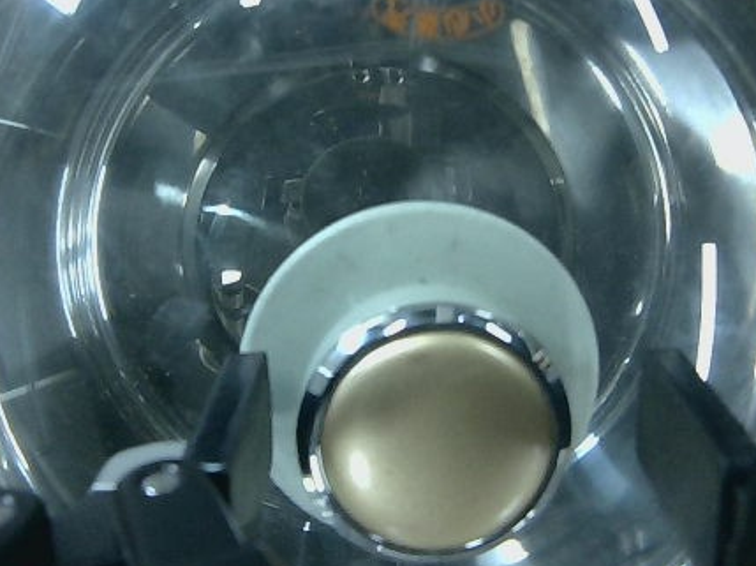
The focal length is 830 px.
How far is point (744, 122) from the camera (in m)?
0.19
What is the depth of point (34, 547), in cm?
9.7
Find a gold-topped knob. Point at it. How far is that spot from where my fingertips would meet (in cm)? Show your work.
Where the fingertips would meet: at (454, 393), depth ≈ 15.9 cm
Gold-topped knob: at (434, 432), depth ≈ 13.0 cm
Forward = object depth − fingertip depth = 13.0 − 15.9 = -2.9 cm
Right of the fingertips ≈ -0.5 cm
Down from the fingertips ≈ -0.1 cm
Straight-line distance = √(forward² + right² + down²) = √((-2.9)² + (-0.5)² + (-0.1)²) = 2.9 cm
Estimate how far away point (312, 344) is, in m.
0.15
